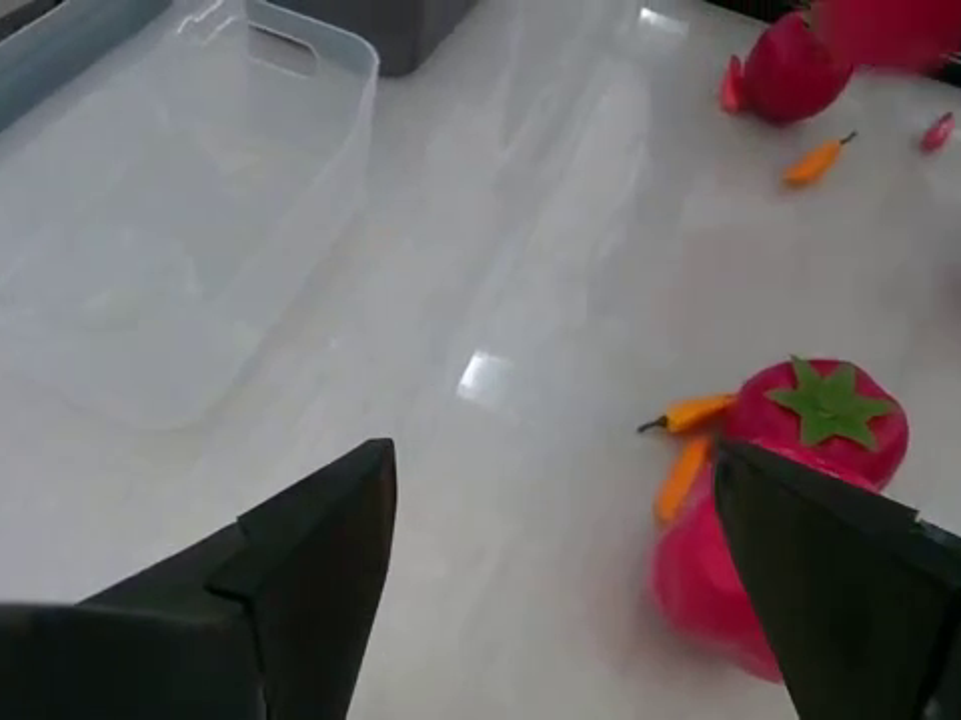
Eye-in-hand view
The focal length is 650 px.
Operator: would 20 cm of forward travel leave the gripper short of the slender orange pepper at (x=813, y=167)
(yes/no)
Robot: yes
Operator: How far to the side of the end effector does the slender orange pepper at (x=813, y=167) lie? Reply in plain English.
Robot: With respect to the gripper tips, the lateral displacement of the slender orange pepper at (x=813, y=167) is 19.2 cm right.
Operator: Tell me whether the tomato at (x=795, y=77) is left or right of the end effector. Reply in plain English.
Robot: Measured against the claw, the tomato at (x=795, y=77) lies right.
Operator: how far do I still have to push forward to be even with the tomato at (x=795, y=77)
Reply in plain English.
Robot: Projected onto the approach axis, the distance from the fingertips to the tomato at (x=795, y=77) comes to 35.9 cm.
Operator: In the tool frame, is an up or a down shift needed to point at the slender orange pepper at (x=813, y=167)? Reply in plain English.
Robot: For pointing at the slender orange pepper at (x=813, y=167), the required vertical shift in the tool frame is up.
